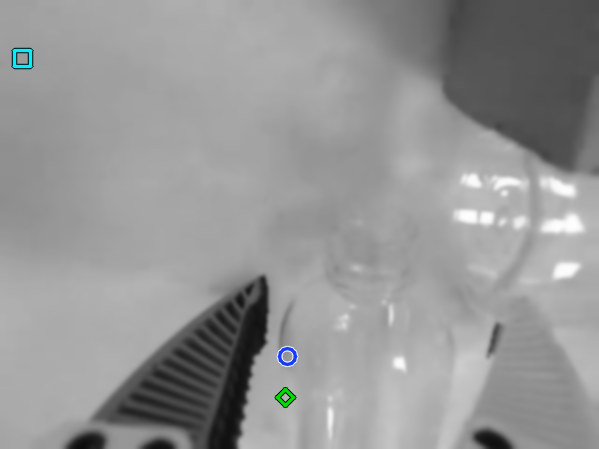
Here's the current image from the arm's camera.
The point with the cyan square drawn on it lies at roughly 0.098m from the camera.
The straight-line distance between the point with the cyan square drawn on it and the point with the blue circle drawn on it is 0.107m.
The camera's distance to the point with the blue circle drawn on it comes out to 0.134m.
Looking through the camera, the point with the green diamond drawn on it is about 0.144m away.
